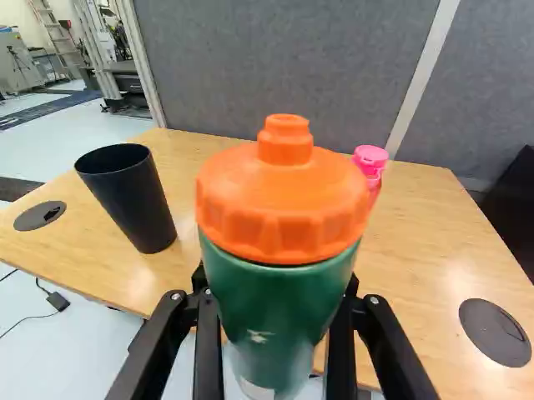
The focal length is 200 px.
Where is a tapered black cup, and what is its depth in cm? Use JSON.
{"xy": [119, 172], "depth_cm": 24.3}
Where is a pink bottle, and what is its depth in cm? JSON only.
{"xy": [370, 157], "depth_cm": 28.4}
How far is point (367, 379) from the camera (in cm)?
23.2
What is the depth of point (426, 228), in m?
0.42
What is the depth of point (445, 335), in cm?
26.8
